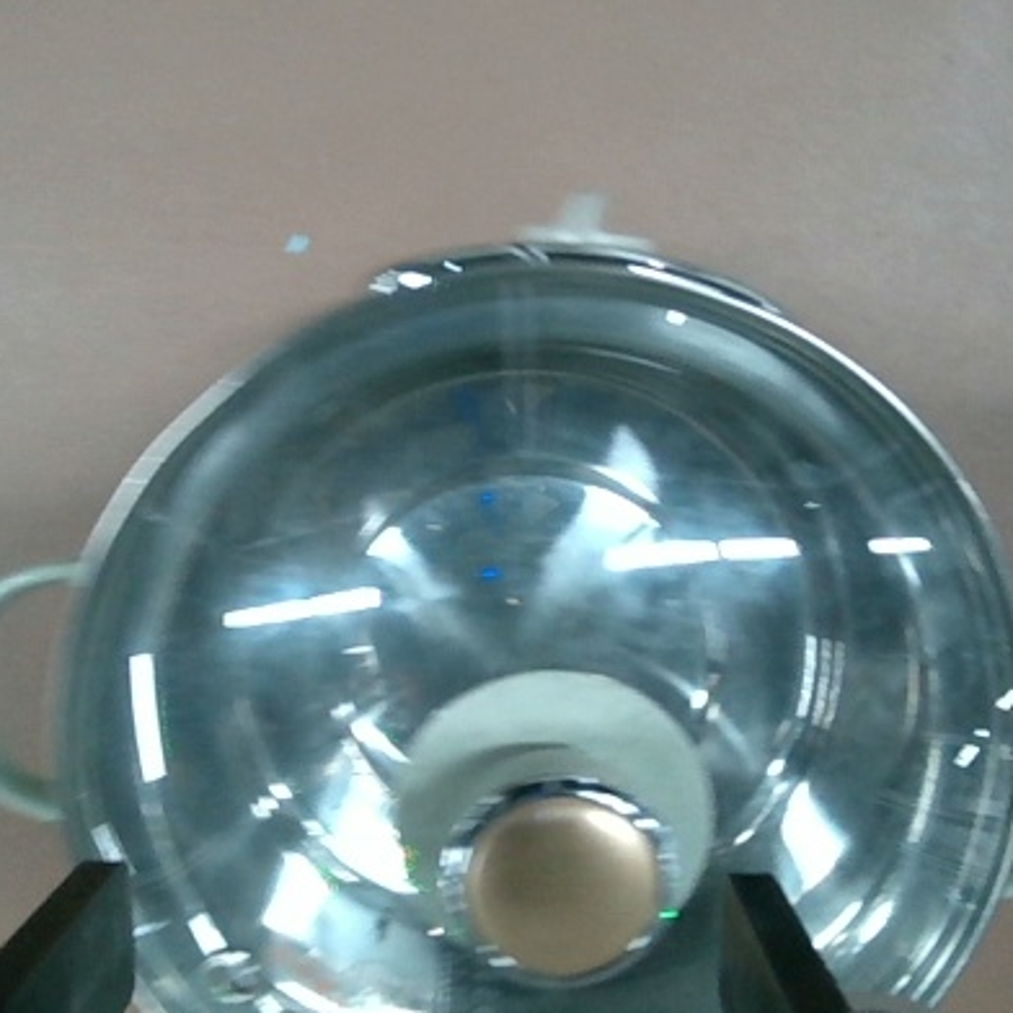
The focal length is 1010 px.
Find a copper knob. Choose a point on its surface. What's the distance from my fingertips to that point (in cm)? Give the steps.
Where the fingertips would meet: pixel (428, 924), depth ≈ 16.4 cm
Copper knob: pixel (564, 882), depth ≈ 19.0 cm
Forward = object depth − fingertip depth = 19.0 − 16.4 = 2.6 cm
Right of the fingertips ≈ 2.4 cm
Down from the fingertips ≈ 0.2 cm
Straight-line distance = √(forward² + right² + down²) = √(2.6² + 2.4² + 0.2²) = 3.5 cm
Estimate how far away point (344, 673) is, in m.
0.305
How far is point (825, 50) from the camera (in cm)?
34.7
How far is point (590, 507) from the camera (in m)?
0.317
